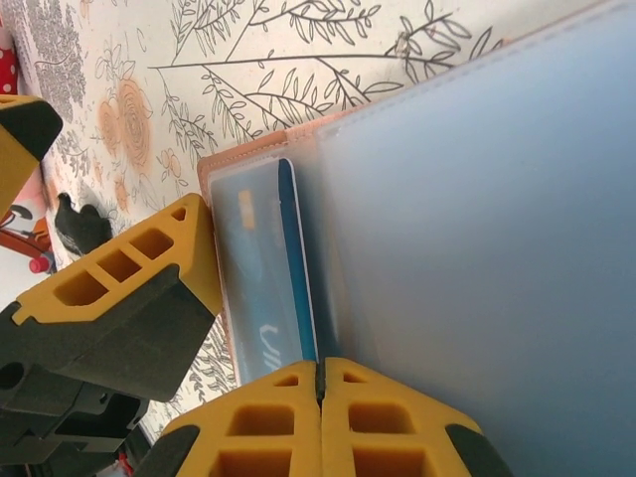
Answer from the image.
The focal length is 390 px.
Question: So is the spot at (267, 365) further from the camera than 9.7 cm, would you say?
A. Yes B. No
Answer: A

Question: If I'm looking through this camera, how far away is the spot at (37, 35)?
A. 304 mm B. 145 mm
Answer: A

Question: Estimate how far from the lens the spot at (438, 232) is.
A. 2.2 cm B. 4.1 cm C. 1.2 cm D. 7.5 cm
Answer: D

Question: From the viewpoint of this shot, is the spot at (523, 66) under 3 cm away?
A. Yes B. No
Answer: B

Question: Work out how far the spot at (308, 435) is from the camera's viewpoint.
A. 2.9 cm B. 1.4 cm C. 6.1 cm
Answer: C

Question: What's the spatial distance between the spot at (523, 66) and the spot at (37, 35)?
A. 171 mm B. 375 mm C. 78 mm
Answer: B

